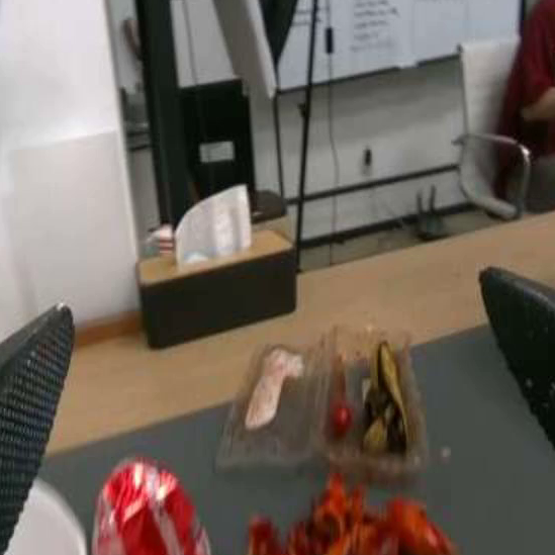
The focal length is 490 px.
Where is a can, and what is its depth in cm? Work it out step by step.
Location: (149, 528)
Endpoints: (93, 537), (207, 537)
Apparent size = 207 - 93 = 114 px
Actual size ≈ 9.0 cm
Distance = focal length × actual size / apparent size = 490 × 9.0 / 114 = 38.7 cm
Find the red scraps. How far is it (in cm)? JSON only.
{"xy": [343, 548], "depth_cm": 37.2}
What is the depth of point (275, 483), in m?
0.46
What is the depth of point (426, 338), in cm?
63.4
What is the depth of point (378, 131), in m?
2.92
